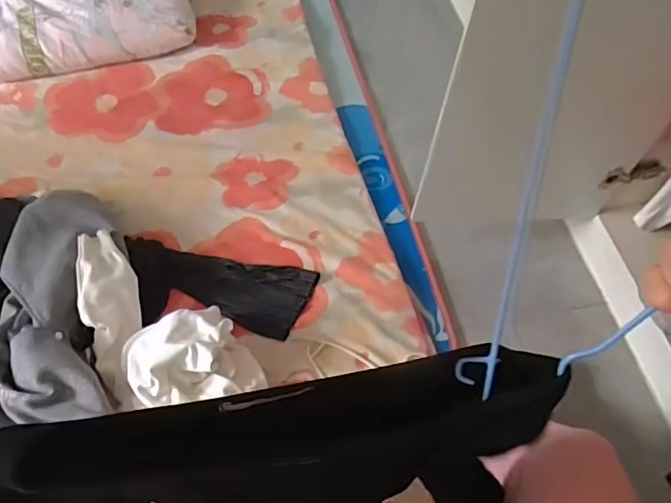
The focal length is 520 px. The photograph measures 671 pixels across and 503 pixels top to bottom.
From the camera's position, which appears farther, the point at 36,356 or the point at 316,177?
the point at 316,177

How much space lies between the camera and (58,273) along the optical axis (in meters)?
0.990

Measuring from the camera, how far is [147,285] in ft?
3.646

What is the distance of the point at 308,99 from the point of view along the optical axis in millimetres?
1496

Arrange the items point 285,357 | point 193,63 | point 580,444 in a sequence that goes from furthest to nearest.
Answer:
point 193,63 → point 285,357 → point 580,444

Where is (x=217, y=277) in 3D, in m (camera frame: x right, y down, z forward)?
(-0.268, 0.062, 1.149)

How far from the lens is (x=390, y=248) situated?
4.040 feet

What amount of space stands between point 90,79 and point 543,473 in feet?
5.049

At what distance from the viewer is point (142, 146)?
4.546 feet

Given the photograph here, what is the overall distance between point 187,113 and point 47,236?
1.863 feet

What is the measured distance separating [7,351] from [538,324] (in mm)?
1125

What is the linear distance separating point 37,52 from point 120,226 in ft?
2.217

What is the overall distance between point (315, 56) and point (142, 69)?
517mm

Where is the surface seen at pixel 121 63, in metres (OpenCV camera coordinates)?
(-0.647, -0.559, 1.560)

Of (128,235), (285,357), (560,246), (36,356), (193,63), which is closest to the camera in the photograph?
(36,356)

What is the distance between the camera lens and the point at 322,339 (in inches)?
41.43

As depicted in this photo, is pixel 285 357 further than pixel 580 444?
Yes

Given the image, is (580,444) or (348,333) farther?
(348,333)

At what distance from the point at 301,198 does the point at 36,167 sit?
0.727 meters

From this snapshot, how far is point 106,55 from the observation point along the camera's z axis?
1538mm

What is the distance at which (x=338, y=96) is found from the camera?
5.039ft

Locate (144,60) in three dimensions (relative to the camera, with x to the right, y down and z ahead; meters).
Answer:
(-0.578, -0.569, 1.570)

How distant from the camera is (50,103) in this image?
147.6 centimetres
